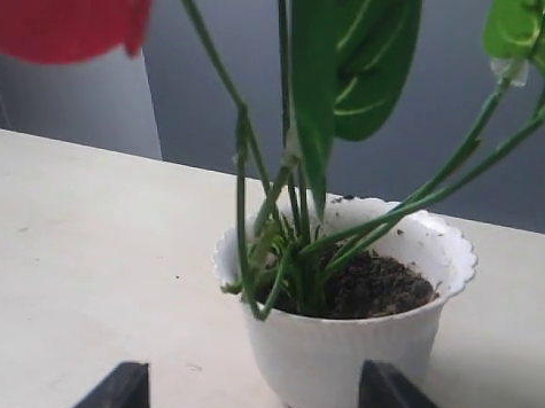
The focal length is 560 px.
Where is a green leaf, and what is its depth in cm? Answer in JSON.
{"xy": [376, 29], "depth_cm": 14.5}
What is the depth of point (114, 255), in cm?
46.1
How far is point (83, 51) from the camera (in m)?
0.104
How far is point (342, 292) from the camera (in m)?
0.292
